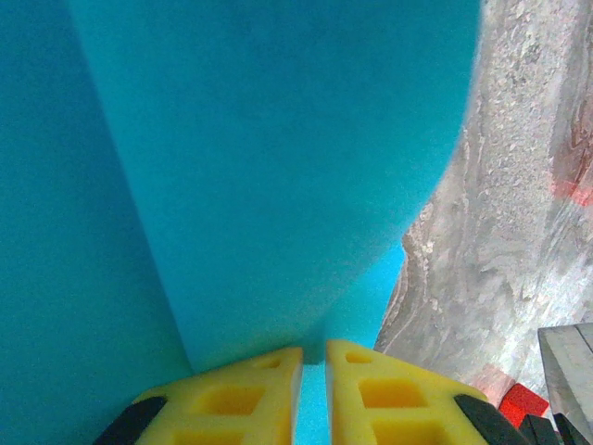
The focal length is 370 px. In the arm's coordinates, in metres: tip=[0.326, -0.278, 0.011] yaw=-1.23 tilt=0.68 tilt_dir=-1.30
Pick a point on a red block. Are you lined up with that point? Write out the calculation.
Red block: at (522, 402)
Going straight down, the gripper lands at: (306, 359)
Offset right in the image ≈ 0.249 m
Offset up in the image ≈ -0.231 m
Image right, in the arm's axes = (cos(yaw), sin(yaw)) = (cos(-1.23), sin(-1.23)) = (0.334, -0.942)
Image up, in the arm's axes = (-sin(yaw), cos(yaw)) = (0.942, 0.334)
Move = offset right · image right + offset up · image up = 0.249 · (0.334, -0.942) + (-0.231) · (0.942, 0.334) = (-0.134, -0.312) m
Target = tip + move = (0.326, -0.278) + (-0.134, -0.312) = (0.192, -0.590) m
Distance to move = √((-0.134)² + (-0.312)²) = 0.340 m
Lined up (within 0.02 m)? 0.340 ≥ 0.02, so no
